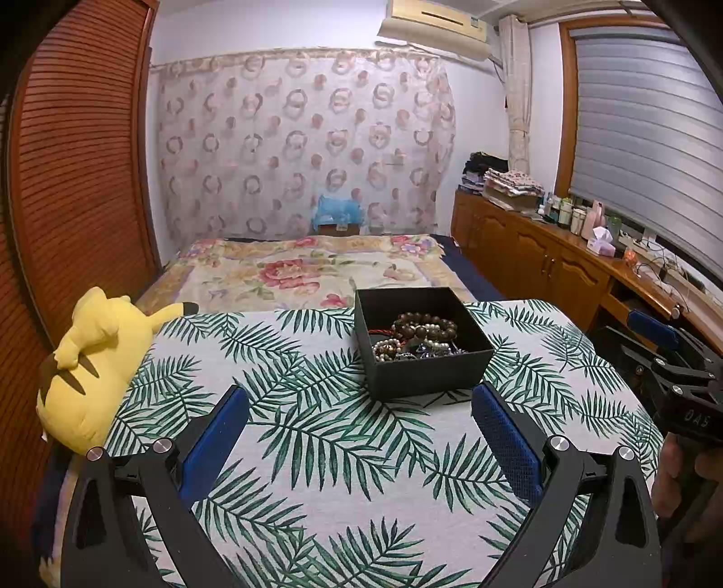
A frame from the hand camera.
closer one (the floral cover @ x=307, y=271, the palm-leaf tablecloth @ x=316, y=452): The palm-leaf tablecloth
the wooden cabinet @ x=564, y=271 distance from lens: 1147 millimetres
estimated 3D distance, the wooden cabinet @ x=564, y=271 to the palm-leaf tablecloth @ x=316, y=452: 1465 millimetres
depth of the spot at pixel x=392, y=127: 1758 millimetres
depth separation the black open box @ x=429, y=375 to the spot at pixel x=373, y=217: 1850 millimetres
